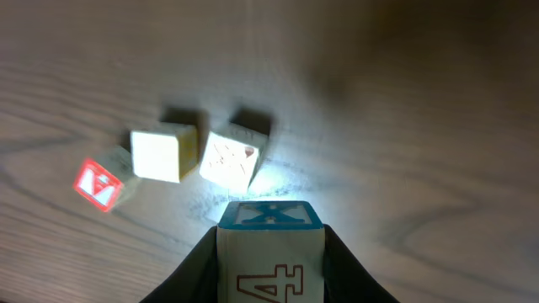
Which horizontal direction in the frame leads the red-faced cube at (105, 181) to the white block at (231, 163)?
[A] right
[B] left
=> A
Is the red-faced cube at (105, 181) less than 7.7 cm in width?
[A] No
[B] Yes
=> B
